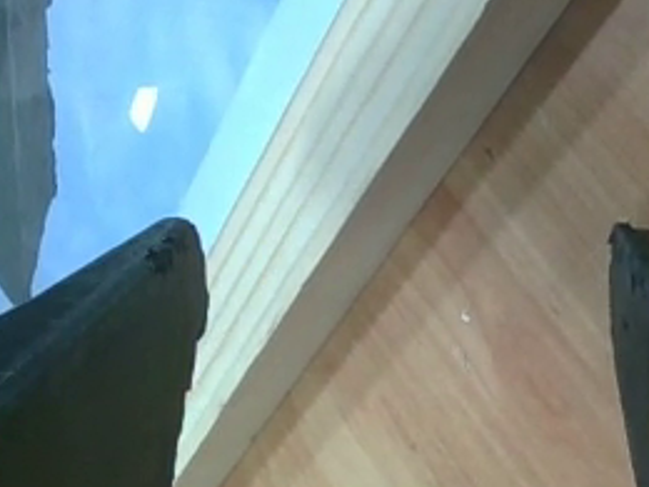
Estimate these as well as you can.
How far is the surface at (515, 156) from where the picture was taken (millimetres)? The surface at (515, 156) is at a depth of 161 millimetres.
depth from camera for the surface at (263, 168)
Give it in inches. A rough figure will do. The surface at (263, 168) appears at a camera distance of 7 inches.
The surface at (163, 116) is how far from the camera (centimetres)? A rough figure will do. Relative to the camera, the surface at (163, 116) sits at a depth of 23 centimetres.
